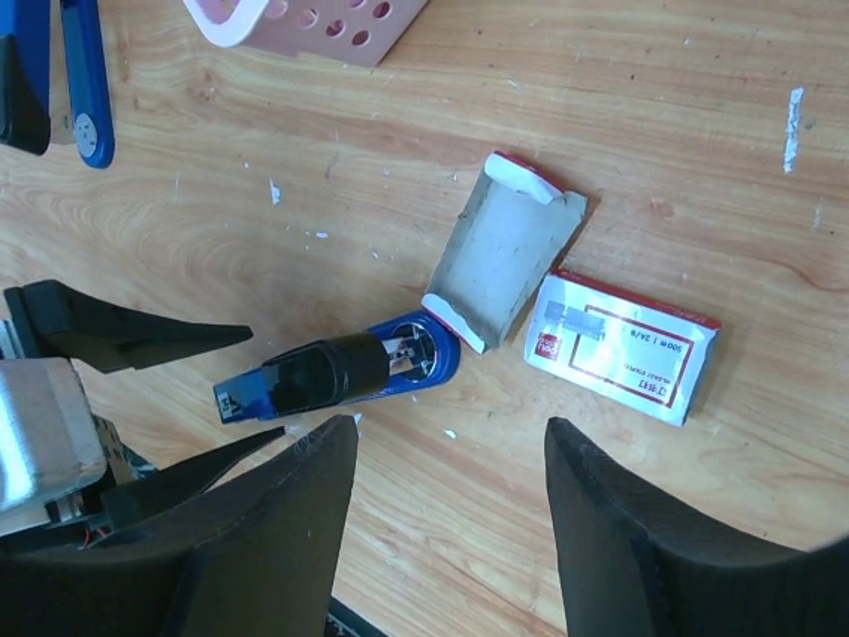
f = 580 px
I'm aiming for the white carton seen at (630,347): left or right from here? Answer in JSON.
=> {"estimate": "right"}
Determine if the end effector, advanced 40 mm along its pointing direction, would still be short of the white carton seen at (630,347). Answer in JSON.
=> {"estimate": true}
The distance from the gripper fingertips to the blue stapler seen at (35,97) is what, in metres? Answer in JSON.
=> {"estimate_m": 0.387}
